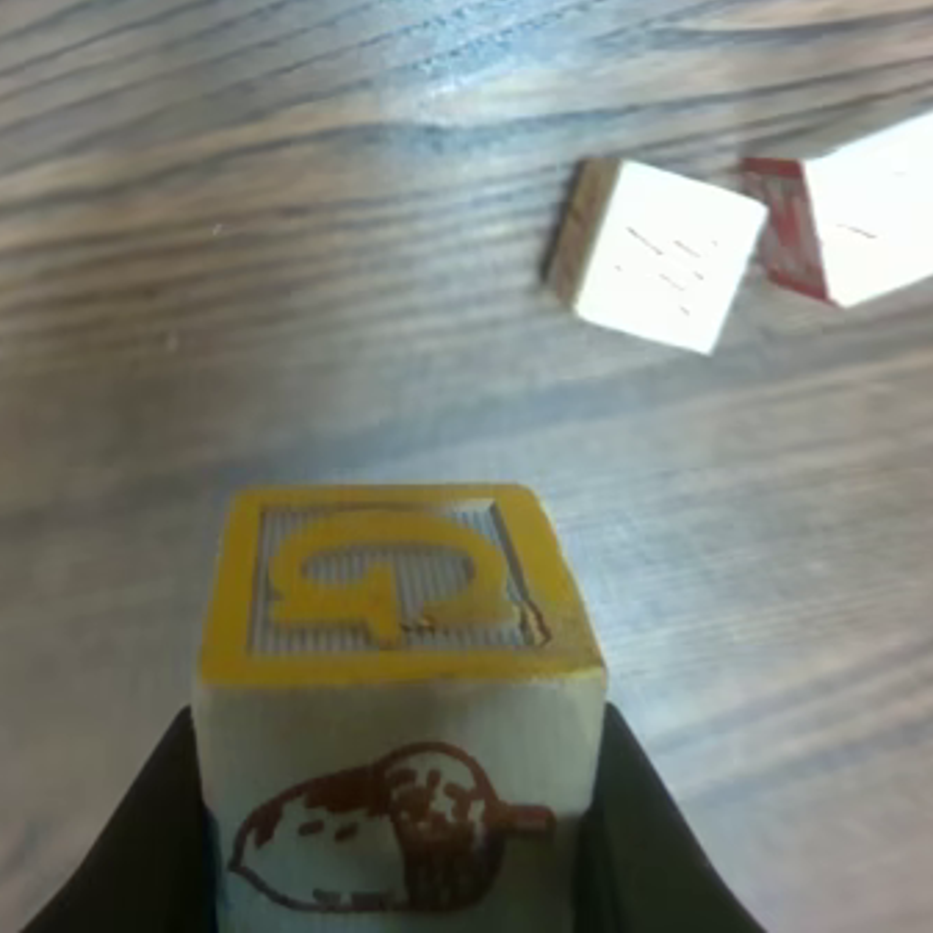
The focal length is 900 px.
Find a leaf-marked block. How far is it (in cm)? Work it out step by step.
Pixel: (400, 682)
Edge pixels: (195, 708), (602, 708)
Apparent span = 602 - 195 = 407 px
True span ≈ 3.4 cm
Distance from the camera = focal length · true span / apparent span = 900 · 3.4 / 407 = 7.5 cm
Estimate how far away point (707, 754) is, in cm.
25.0
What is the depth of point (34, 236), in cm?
19.5
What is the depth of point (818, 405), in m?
0.217
